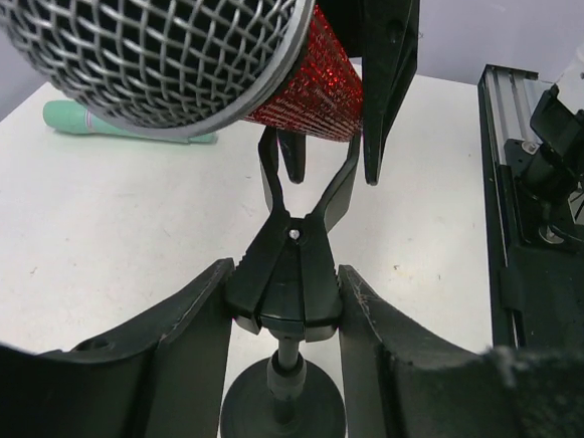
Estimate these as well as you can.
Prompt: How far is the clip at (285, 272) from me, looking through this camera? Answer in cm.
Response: Looking through the camera, the clip at (285, 272) is about 13.0 cm away.

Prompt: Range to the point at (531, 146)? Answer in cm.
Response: The estimated depth of the point at (531, 146) from the camera is 57.7 cm.

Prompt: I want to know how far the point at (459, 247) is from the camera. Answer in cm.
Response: Seen from the camera, the point at (459, 247) lies at a depth of 47.0 cm.

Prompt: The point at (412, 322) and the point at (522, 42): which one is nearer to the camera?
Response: Of the point at (412, 322) and the point at (522, 42), nearest the camera position is the point at (412, 322).

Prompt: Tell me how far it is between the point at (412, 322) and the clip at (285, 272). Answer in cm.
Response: The Euclidean distance from the point at (412, 322) to the clip at (285, 272) measures 5.0 cm.

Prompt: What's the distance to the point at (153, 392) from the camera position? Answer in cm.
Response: From where the picture was taken, the point at (153, 392) is about 6.8 cm away.

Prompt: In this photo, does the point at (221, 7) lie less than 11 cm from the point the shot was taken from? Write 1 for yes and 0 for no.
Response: 1

